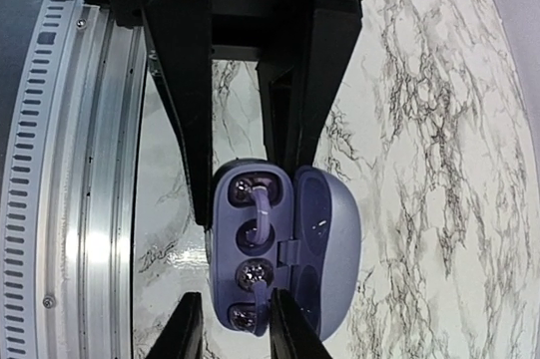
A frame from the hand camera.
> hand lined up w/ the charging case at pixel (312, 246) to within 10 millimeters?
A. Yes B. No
B
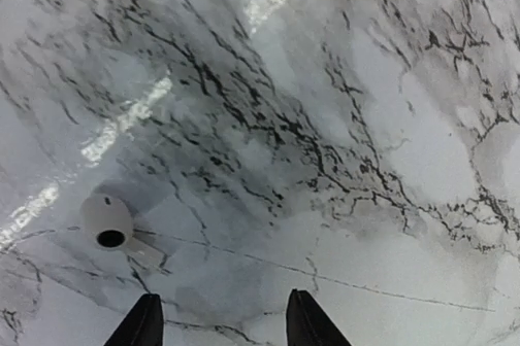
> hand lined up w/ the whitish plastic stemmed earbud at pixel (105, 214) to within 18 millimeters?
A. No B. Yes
A
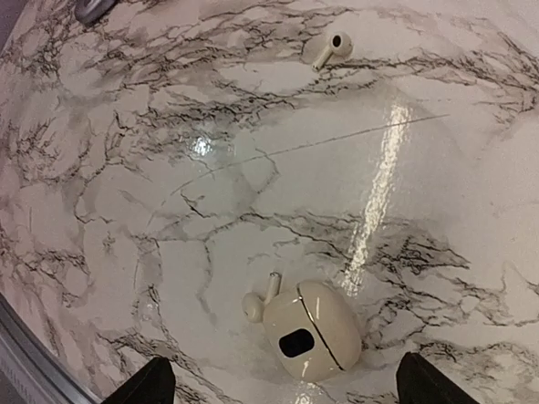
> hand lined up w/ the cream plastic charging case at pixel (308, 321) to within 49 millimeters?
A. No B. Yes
B
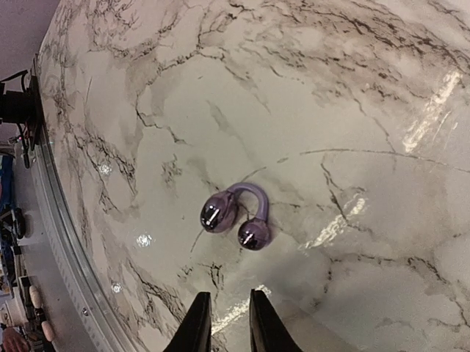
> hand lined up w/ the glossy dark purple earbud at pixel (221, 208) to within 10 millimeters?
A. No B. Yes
A
